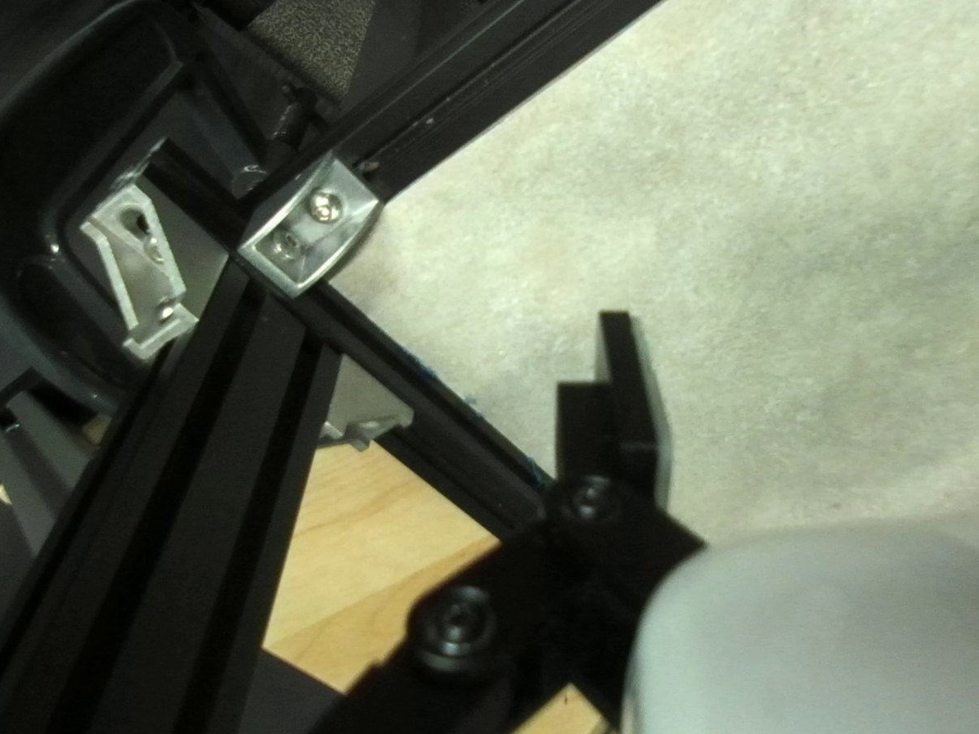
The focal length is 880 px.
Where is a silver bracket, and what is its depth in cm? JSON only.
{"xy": [311, 223], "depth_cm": 22.6}
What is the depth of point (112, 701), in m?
0.138
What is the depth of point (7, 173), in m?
0.228
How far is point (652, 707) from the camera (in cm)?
7.1
